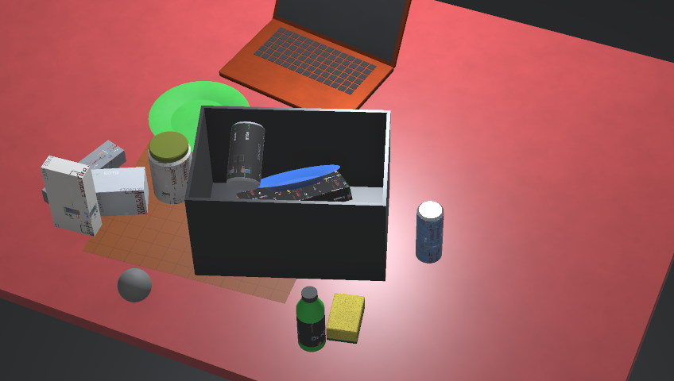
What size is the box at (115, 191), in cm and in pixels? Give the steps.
Physical size: about 10.4 cm
Edges: (96, 192), (148, 190)
Size in pixels = sqrt((148 - 96)^2 + (192 - 190)^2) = 52 px
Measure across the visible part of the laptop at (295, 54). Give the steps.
Physical size: about 37.1 cm
Edges: (236, 54), (397, 54)
Size in pixels = 397 - 236 = 161 px
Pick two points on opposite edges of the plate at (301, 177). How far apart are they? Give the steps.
Physical size: about 15.0 cm
Edges: (259, 186), (332, 171)
Size in pixels = sqrt((332 - 259)^2 + (186 - 171)^2) = 75 px
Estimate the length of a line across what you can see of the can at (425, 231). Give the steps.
Physical size: about 5.0 cm
Edges: (416, 231), (442, 232)
Size in pixels = sqrt((442 - 416)^2 + (232 - 231)^2) = 26 px
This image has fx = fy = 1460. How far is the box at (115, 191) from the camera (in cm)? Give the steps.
Distance from the camera = focal length * physical size / size in pixels = 1460 * 10.4 / 52 = 292.0 cm
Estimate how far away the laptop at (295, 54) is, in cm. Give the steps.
Distance from the camera = focal length * physical size / size in pixels = 1460 * 37.1 / 161 = 336.4 cm
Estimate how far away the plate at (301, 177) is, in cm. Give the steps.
Distance from the camera = focal length * physical size / size in pixels = 1460 * 15.0 / 75 = 292.0 cm
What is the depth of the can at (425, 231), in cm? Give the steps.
Distance from the camera = focal length * physical size / size in pixels = 1460 * 5.0 / 26 = 280.8 cm
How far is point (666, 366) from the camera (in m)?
3.748
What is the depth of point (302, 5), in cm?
338.9
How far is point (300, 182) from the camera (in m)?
2.832
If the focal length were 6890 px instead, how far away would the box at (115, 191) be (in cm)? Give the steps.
Distance from the camera = focal length * physical size / size in pixels = 6890 * 10.4 / 52 = 1378.0 cm
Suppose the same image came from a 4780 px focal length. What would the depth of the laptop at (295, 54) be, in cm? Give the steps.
Distance from the camera = focal length * physical size / size in pixels = 4780 * 37.1 / 161 = 1101.5 cm
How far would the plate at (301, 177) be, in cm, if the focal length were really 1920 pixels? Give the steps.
Distance from the camera = focal length * physical size / size in pixels = 1920 * 15.0 / 75 = 384.0 cm
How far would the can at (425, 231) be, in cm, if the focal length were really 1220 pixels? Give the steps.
Distance from the camera = focal length * physical size / size in pixels = 1220 * 5.0 / 26 = 234.6 cm
